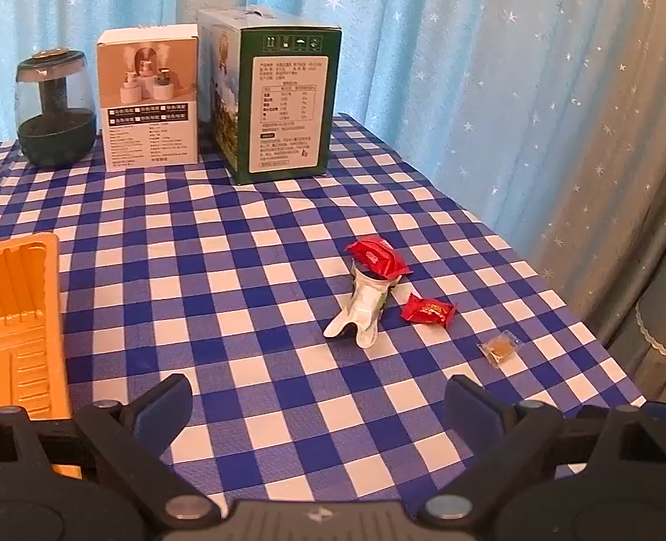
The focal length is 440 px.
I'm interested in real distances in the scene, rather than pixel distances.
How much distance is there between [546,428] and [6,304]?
42.1cm

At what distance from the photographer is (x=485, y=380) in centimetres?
36.2

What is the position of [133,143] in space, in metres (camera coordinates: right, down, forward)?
(-0.271, -0.174, 0.545)

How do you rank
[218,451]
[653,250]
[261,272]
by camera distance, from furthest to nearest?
[653,250], [261,272], [218,451]

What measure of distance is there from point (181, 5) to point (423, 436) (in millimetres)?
733

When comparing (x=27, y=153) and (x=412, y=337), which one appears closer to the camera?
(x=412, y=337)

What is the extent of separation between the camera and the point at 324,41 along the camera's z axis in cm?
48.0

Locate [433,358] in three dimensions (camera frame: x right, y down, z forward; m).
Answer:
(0.088, 0.077, 0.375)

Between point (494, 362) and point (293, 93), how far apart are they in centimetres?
37.9

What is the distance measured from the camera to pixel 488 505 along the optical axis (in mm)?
60

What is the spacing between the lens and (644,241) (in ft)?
3.526

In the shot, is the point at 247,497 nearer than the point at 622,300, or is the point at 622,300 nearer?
the point at 247,497

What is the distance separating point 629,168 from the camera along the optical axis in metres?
0.988

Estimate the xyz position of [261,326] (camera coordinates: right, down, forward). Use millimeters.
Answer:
(-62, 48, 380)

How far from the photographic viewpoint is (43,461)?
6.3 centimetres

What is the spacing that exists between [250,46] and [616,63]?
3.086 ft

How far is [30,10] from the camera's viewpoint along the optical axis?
606 mm

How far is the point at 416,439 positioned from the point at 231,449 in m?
0.135

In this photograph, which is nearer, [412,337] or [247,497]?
[247,497]

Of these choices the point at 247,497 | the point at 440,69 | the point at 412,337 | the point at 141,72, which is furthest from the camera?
the point at 440,69

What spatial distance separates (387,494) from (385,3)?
2.581 feet

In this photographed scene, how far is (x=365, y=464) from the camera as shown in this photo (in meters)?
0.291

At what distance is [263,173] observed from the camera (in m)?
0.560
